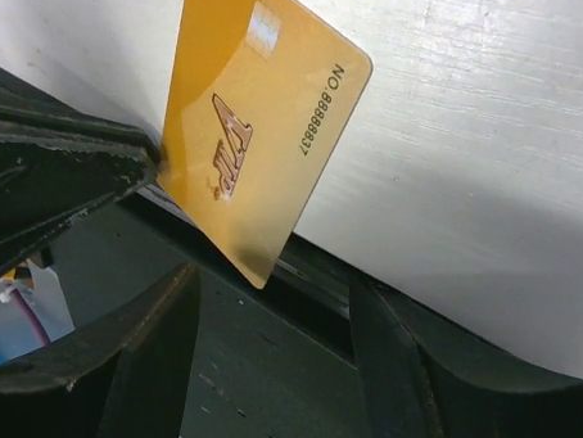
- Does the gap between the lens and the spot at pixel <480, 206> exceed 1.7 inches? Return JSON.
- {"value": true}
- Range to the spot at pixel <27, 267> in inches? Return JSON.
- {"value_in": 13.4}
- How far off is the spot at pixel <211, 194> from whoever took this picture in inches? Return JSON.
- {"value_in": 6.1}
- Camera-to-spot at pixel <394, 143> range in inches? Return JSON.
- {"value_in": 4.0}
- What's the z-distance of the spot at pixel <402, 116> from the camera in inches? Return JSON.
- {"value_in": 3.9}
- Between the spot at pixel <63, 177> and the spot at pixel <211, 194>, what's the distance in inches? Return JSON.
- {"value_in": 1.7}
